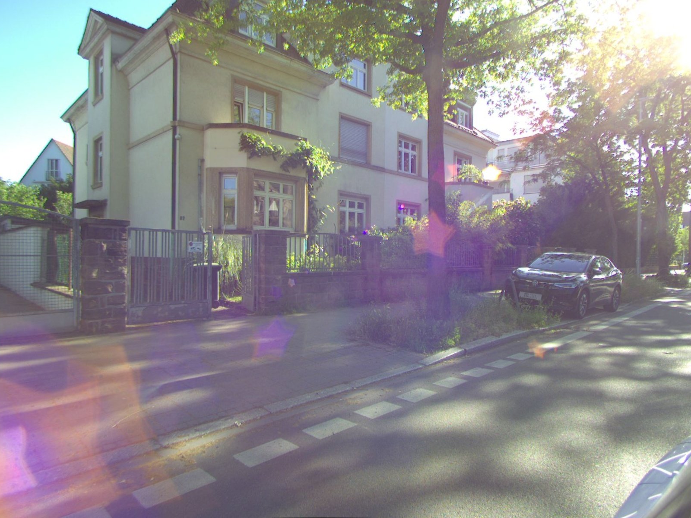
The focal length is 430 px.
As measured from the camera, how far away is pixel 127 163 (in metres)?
15.7

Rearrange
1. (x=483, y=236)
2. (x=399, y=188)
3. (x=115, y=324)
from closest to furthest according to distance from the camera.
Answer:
(x=115, y=324)
(x=483, y=236)
(x=399, y=188)

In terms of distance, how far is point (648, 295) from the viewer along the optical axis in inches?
582

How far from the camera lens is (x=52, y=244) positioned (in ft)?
30.5

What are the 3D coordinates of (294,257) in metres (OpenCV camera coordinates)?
(-1.75, -0.07, 14.41)

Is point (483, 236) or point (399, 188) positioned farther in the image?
point (399, 188)

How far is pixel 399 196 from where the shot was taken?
20.8 m

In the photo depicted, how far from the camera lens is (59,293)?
7998 mm

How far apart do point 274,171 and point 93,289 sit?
807 cm

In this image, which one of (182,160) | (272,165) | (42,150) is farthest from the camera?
(42,150)

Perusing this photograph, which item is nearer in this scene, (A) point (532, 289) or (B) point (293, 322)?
(B) point (293, 322)

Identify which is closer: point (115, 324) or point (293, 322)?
point (115, 324)

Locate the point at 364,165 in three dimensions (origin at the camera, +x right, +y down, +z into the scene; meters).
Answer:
(0.81, -3.97, 18.95)

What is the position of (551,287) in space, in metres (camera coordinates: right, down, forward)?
(5.09, 0.68, 10.94)

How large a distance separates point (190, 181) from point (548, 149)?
14.5 m

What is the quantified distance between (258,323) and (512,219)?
1799cm

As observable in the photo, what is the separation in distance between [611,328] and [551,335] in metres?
1.84

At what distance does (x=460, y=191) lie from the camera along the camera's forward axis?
2337cm

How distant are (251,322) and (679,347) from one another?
741 centimetres

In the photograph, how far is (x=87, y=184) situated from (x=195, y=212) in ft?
24.3

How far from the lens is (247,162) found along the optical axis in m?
13.1

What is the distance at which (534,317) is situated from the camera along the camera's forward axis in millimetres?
9174

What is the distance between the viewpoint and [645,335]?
8686mm
